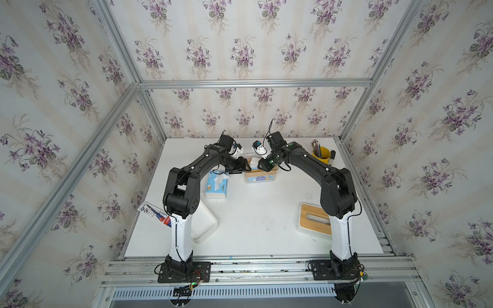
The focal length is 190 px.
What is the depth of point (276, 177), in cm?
104.0
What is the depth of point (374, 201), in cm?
100.3
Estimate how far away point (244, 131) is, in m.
1.235
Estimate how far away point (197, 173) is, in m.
0.569
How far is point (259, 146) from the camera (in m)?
0.867
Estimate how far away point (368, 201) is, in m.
1.003
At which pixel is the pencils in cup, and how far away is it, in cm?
(315, 145), 97.0 cm
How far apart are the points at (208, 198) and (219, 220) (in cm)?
13.4
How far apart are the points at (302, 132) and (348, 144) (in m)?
0.311
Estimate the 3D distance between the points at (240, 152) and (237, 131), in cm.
33.4
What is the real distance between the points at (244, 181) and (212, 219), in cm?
26.0
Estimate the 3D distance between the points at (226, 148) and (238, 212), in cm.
34.1
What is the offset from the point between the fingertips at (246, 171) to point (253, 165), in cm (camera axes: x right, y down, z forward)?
3.5, -2.5, 3.8
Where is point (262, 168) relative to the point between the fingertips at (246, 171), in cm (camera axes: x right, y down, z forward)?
7.7, -1.7, -4.1
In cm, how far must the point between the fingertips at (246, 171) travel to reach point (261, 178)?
9.1
